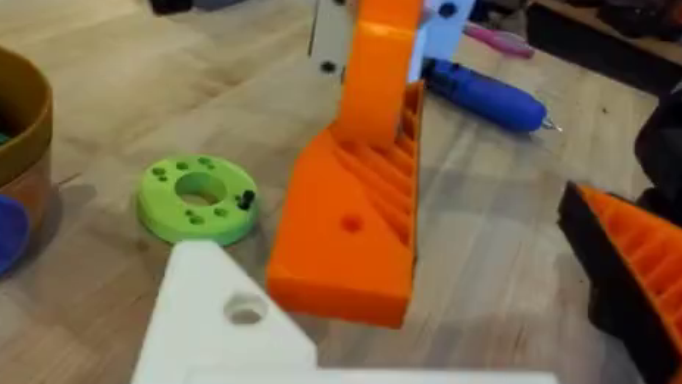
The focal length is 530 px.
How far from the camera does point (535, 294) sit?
431mm

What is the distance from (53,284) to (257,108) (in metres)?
0.278

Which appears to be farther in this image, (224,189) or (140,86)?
(140,86)

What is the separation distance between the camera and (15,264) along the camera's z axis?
321 mm

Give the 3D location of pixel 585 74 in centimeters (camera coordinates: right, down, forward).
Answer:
(39.3, -19.0, 88.0)

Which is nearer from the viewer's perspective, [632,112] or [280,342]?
[280,342]

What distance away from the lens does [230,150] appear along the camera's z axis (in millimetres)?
470

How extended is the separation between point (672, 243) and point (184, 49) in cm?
55.6

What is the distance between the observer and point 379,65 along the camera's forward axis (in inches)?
6.54

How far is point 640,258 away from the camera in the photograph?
0.461 ft

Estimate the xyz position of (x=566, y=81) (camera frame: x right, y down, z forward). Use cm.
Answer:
(34.3, -16.8, 83.3)

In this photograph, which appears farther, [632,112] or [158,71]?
[632,112]

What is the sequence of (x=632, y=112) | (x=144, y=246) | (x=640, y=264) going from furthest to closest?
(x=632, y=112) → (x=144, y=246) → (x=640, y=264)

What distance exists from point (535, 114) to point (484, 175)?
0.408ft

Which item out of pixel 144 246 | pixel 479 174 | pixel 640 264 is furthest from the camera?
pixel 479 174

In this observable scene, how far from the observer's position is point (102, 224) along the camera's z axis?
364 millimetres

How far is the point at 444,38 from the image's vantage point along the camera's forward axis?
10.68 inches

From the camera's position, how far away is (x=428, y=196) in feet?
1.631

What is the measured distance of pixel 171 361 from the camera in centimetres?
9.4

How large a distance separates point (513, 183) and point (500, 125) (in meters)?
0.117

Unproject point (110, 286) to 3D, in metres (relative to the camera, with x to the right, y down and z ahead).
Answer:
(-0.144, 0.059, 0.328)

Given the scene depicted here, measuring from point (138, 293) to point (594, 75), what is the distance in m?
0.812

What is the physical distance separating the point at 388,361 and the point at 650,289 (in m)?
0.232
